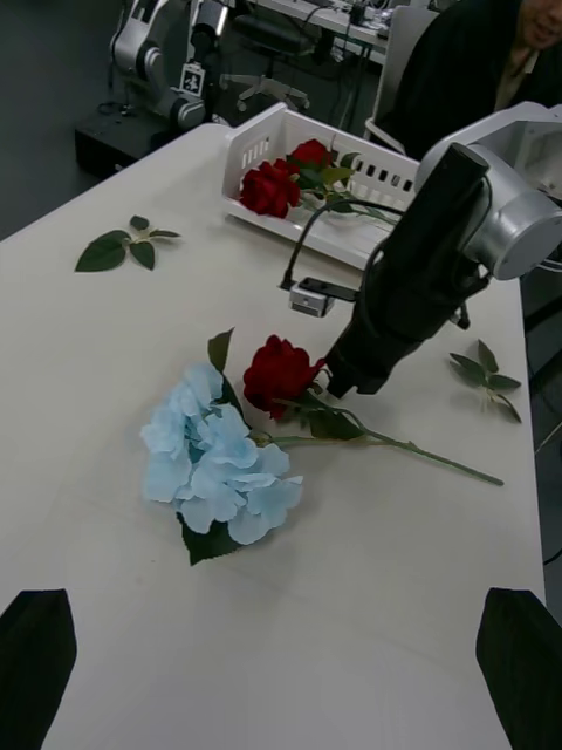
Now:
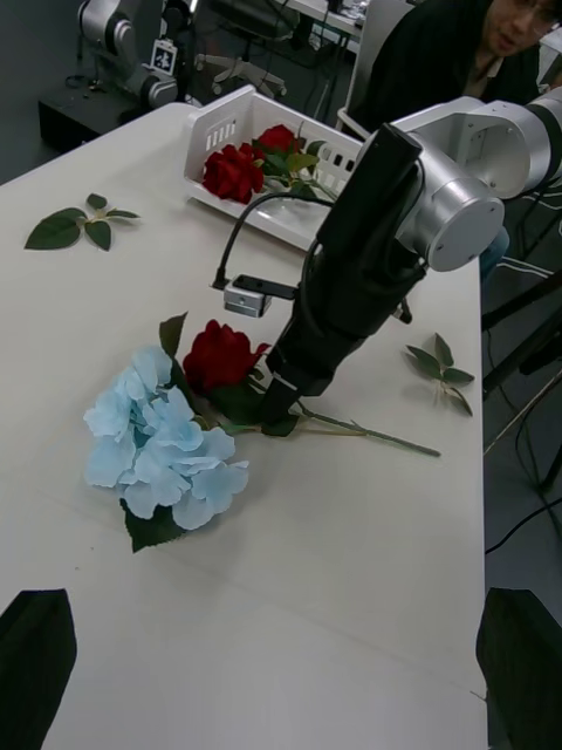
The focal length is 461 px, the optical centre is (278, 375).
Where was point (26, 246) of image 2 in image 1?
[76, 269]
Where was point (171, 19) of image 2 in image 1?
[198, 43]
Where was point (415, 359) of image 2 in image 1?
[459, 366]
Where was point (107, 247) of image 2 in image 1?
[151, 267]
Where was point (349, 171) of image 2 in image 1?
[382, 181]
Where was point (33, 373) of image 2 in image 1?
[88, 391]
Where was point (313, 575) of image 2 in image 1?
[369, 589]
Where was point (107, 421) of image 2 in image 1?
[162, 437]
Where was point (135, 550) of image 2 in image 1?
[192, 563]
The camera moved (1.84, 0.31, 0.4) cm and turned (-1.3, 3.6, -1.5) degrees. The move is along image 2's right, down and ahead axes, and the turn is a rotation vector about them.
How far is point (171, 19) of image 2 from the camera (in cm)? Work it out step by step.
Match in image 1: (198, 43)
Lens distortion: too large to triangulate
Estimated depth ≈ 168.4 cm
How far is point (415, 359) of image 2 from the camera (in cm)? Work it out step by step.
Match in image 1: (459, 366)
Lens distortion: small
Corrected for the turn = (459, 366) rotated by (1.3, -3.6, 1.5) degrees = (427, 360)
Shift in x = 427 − 415 = 12 px
Pixels from centre = 427 − 278 = 149 px
Depth = (focal length × move right − pixels from centre × move ahead) / shift = (461 × 1.84 − 149 × 0.4) / 12 = (848.24 − 59.6) / 12 = 788.64 / 12 = 65.7 cm
